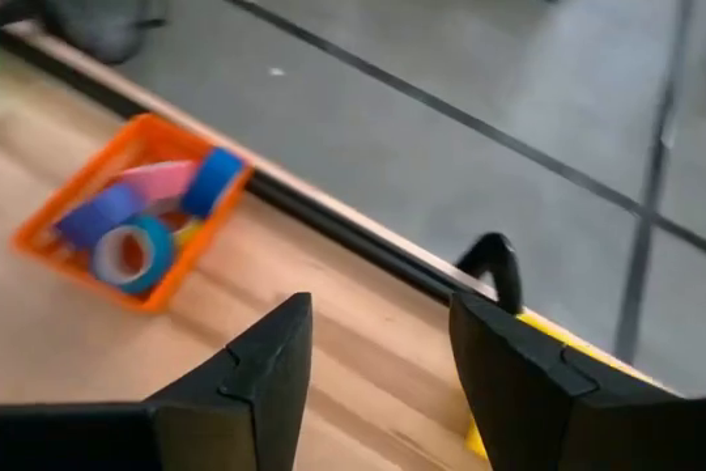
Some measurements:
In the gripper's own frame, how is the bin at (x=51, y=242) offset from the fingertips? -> 23.3 cm left / 6.0 cm down / 19.8 cm forward
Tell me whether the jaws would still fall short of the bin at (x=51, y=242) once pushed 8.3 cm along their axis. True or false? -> true
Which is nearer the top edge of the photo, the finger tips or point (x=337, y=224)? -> point (x=337, y=224)
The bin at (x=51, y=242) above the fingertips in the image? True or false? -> true
